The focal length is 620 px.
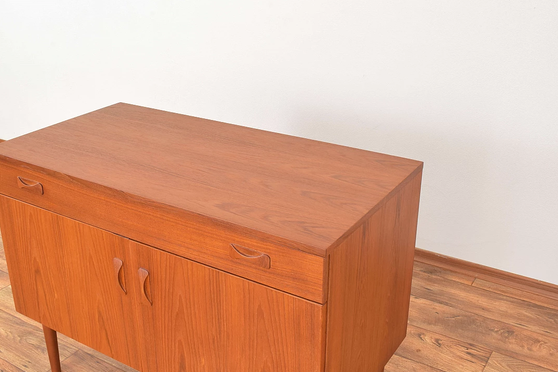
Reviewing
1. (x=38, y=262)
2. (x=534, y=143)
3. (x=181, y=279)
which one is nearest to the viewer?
(x=181, y=279)

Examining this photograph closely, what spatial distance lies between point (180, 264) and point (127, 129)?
61 centimetres

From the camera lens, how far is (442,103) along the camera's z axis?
7.58ft

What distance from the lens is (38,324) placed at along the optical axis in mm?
2257

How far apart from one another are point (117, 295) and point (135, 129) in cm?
53

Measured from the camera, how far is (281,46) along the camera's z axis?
102 inches

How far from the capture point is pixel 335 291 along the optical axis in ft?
4.27

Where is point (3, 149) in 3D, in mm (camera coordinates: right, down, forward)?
(-768, -102, 1702)

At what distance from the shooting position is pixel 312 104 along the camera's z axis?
102 inches

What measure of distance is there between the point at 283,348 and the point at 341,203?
0.35m

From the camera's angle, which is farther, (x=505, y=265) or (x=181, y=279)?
(x=505, y=265)

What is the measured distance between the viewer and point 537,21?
206 cm

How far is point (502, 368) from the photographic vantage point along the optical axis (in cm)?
203

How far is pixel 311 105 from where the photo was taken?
102 inches

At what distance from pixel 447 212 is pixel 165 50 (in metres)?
1.50

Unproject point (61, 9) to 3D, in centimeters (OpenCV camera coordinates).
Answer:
(-115, -94, 322)

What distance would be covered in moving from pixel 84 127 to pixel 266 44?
1.00 metres

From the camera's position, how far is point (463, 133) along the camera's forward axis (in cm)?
232

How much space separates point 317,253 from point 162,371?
68 cm

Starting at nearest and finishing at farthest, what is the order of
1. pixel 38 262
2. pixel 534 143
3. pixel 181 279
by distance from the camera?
pixel 181 279, pixel 38 262, pixel 534 143

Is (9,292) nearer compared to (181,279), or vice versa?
(181,279)

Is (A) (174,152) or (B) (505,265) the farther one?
(B) (505,265)

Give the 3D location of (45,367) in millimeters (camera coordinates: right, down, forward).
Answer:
(-782, 607, 2050)
